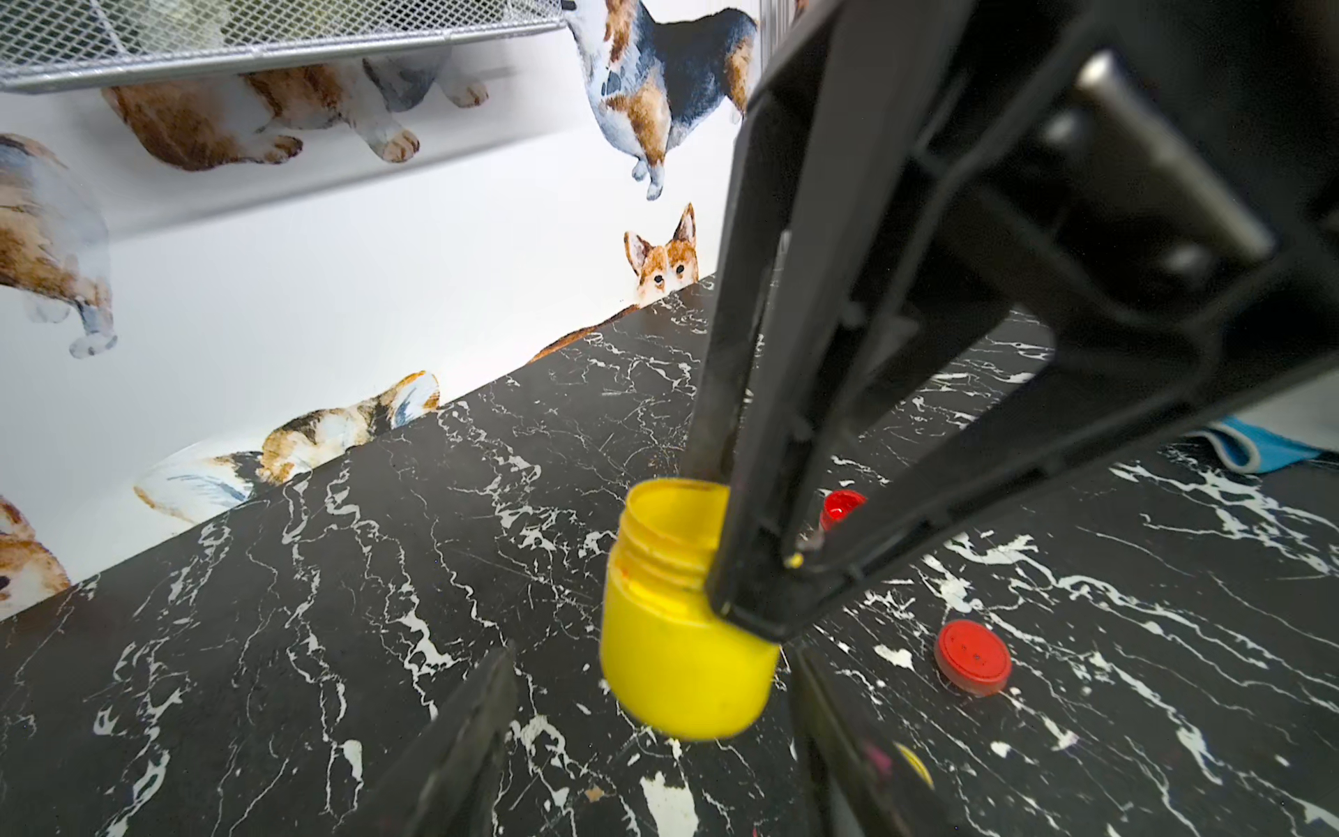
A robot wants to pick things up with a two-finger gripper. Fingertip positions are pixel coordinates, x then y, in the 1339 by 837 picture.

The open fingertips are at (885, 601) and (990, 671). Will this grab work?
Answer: No

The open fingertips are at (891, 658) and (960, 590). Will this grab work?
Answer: No

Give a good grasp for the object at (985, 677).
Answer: [[916, 628], [1030, 694]]

